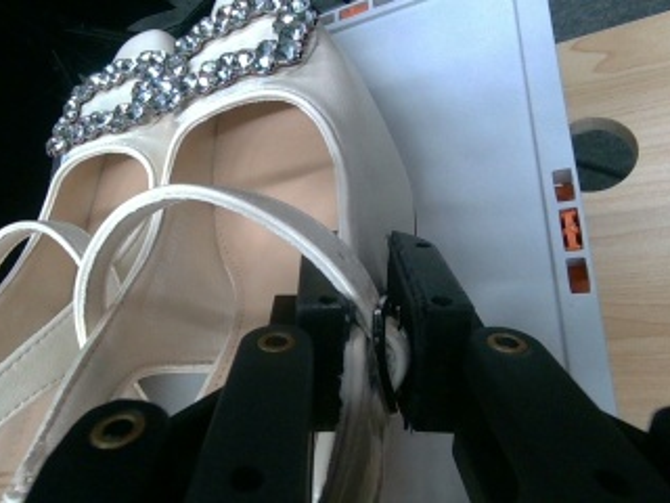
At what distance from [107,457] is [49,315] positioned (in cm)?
15.0

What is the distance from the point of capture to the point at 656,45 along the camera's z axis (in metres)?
0.29

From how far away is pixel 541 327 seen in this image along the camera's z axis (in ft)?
0.42

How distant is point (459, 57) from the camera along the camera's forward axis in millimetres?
156

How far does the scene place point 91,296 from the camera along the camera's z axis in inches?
4.27

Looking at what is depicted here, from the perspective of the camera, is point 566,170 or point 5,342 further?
point 5,342

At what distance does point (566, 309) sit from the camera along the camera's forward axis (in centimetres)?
12.6

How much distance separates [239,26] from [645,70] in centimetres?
26.7

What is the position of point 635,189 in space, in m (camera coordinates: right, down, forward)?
(0.180, -0.037, 0.277)

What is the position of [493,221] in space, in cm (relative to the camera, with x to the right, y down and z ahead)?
(4.8, -0.9, 14.0)

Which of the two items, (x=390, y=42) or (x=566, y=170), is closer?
(x=566, y=170)

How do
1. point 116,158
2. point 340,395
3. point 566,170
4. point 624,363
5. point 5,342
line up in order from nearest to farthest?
point 340,395 → point 566,170 → point 5,342 → point 116,158 → point 624,363

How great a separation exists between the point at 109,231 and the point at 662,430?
106 millimetres

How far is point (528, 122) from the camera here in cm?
14.1

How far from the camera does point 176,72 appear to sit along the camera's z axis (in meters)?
0.16

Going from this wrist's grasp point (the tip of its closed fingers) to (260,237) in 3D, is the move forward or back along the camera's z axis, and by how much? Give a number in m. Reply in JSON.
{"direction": "forward", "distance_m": 0.050}

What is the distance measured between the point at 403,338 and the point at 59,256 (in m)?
0.16

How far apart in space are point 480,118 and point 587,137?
0.20 metres

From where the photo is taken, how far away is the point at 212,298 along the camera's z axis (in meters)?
0.16

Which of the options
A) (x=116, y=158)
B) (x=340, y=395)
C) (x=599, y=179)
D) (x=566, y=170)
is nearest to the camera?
(x=340, y=395)

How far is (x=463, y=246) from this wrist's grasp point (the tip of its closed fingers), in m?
0.05

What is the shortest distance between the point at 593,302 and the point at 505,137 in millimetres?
55

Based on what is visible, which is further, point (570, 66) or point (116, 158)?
point (570, 66)

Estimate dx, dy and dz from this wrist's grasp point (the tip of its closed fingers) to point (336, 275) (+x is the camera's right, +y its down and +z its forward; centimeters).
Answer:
(-0.5, -0.2, -2.6)

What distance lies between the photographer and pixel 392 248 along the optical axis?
9.9cm

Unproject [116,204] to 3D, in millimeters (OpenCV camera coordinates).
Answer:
(-88, -19, 179)

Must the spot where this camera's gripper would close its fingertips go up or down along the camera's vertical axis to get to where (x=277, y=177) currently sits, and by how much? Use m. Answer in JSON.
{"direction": "up", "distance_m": 0.033}
